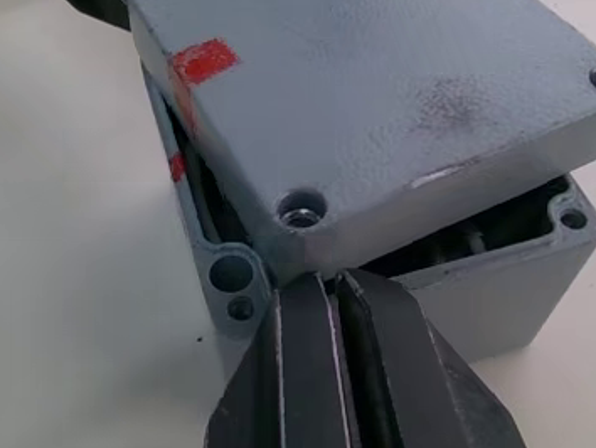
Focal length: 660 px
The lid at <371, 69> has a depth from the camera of 11.2 cm.
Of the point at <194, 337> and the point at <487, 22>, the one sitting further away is the point at <194, 337>.
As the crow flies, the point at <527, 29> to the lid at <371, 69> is 2.9 cm.
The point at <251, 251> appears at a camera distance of 10.2 cm.
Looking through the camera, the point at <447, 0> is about 12.3 cm away.
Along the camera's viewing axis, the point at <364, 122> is 10.4 cm out.
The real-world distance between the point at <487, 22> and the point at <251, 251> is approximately 5.9 cm.
